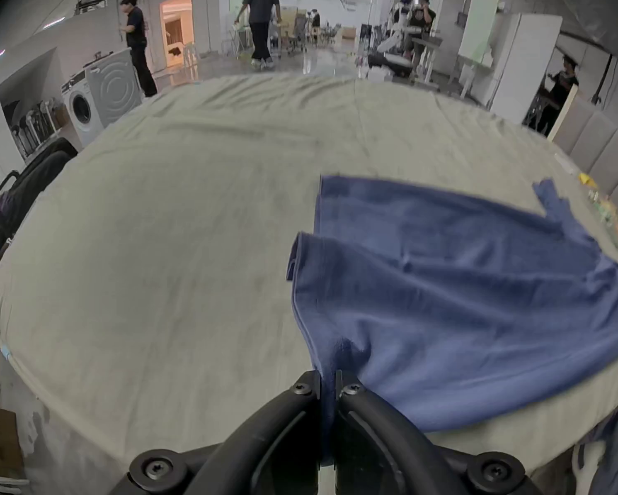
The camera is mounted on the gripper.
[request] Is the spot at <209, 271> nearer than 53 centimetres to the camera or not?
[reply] yep
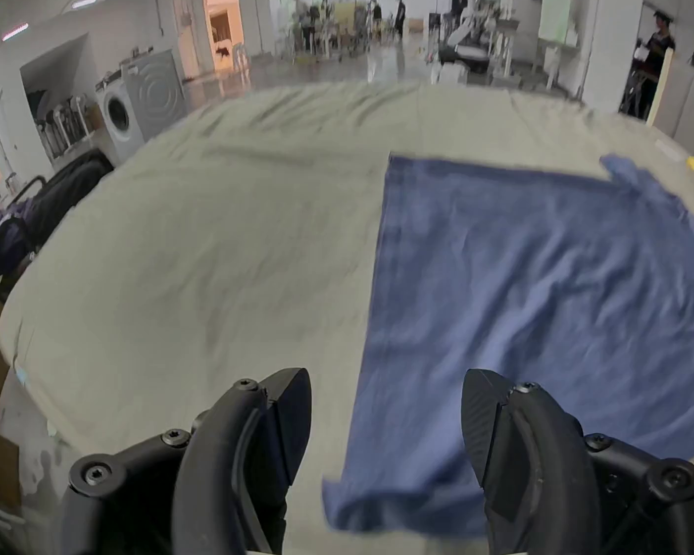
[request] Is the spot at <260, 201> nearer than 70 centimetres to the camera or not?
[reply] yep
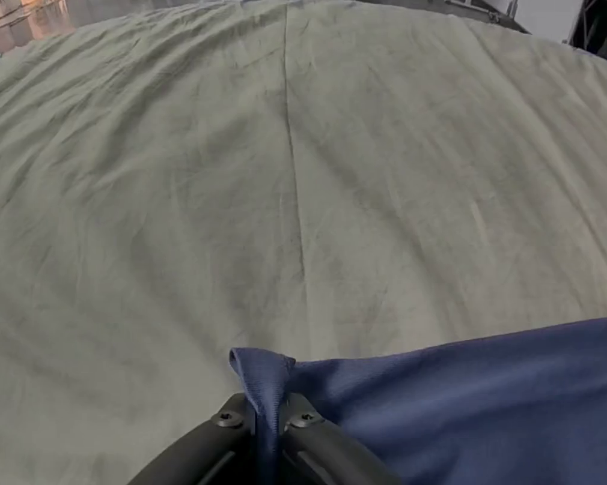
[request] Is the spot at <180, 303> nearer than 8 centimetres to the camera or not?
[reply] nope
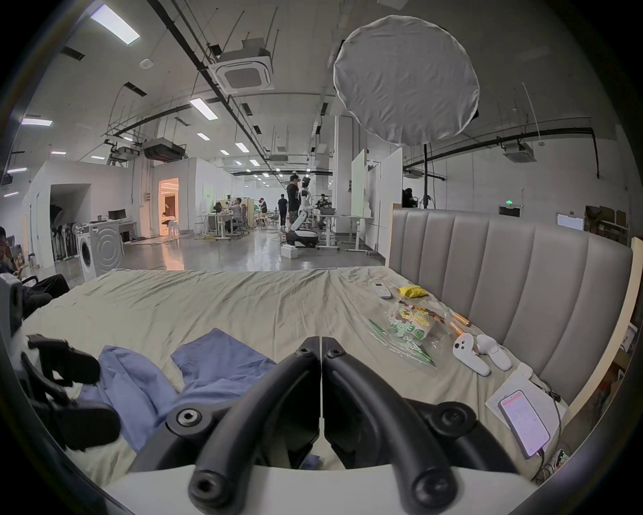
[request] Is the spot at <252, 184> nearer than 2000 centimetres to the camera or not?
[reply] yep
